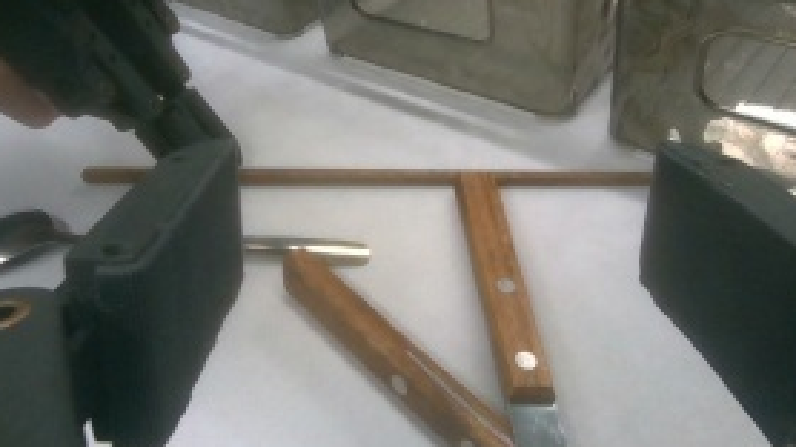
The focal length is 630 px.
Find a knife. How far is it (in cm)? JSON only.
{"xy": [468, 425], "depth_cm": 15.9}
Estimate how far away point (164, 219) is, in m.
0.072
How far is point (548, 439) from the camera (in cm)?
15.4
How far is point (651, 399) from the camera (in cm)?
17.1
